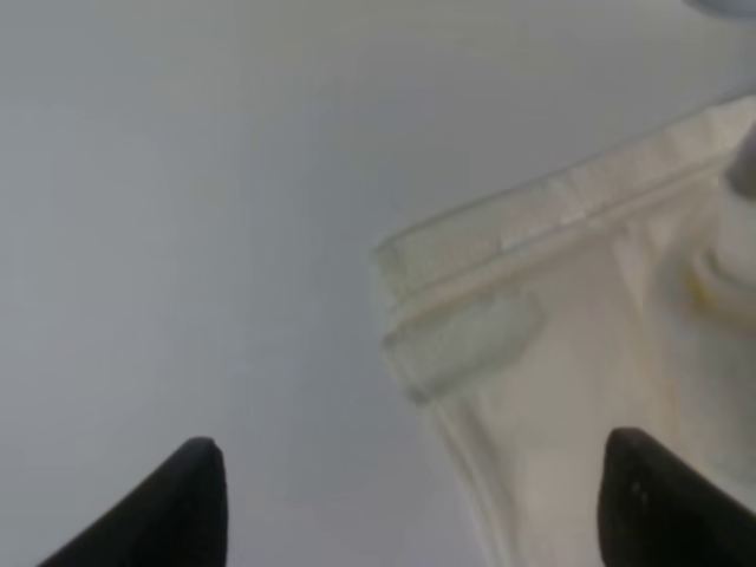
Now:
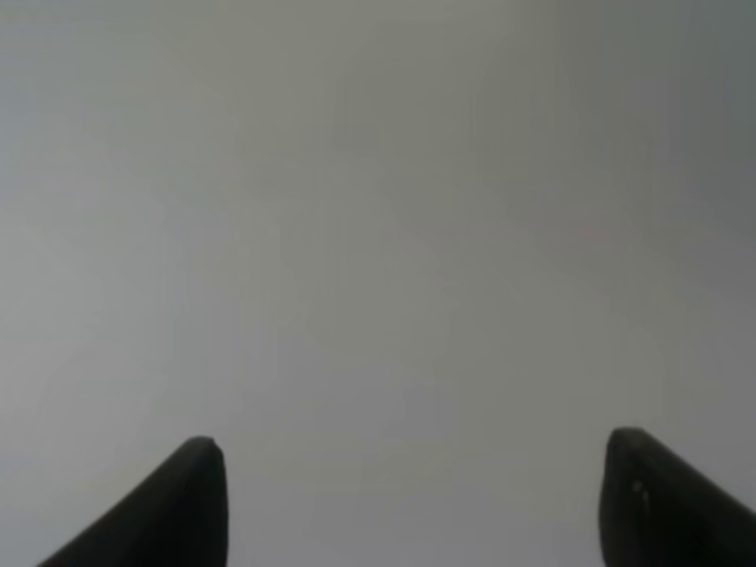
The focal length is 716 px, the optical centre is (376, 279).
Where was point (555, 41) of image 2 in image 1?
out of view
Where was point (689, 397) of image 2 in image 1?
out of view
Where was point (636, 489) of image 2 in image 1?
on the gripper
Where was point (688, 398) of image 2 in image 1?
out of view
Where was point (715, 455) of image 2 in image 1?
out of view
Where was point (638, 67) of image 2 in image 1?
out of view
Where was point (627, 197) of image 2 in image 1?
out of view
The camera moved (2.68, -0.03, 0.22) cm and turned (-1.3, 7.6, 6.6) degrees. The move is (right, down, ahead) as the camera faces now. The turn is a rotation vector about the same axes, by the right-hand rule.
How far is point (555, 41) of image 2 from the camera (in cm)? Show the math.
In image 1: out of view, so can't triangulate
Estimated depth ≈ 22.2 cm
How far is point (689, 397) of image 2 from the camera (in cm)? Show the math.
In image 1: out of view, so can't triangulate
Estimated depth ≈ 24.8 cm
